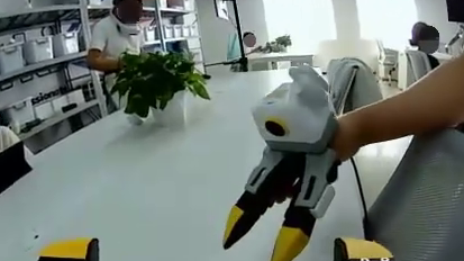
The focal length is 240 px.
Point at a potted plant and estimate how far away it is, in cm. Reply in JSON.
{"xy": [153, 79], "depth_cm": 78.4}
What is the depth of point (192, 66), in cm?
86.6
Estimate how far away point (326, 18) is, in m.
4.79
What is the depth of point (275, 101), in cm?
22.1
